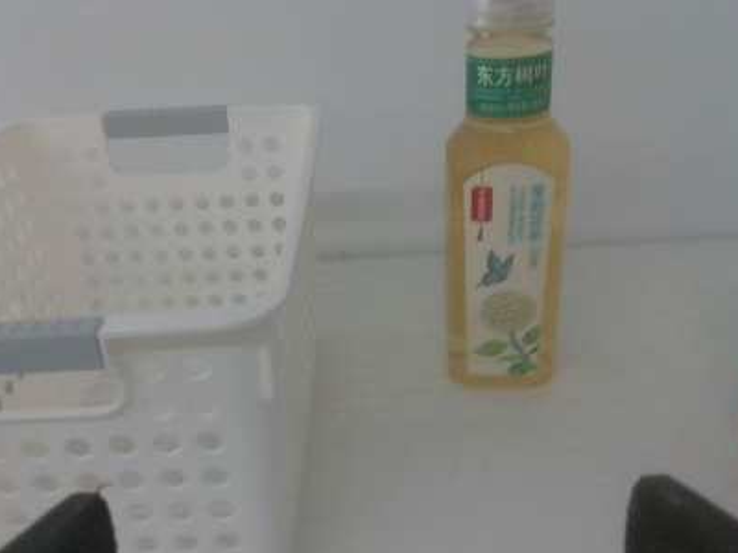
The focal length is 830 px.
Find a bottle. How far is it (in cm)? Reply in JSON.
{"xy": [506, 144], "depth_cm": 39.6}
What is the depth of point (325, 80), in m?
0.571
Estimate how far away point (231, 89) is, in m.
0.574
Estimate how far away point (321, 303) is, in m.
0.574
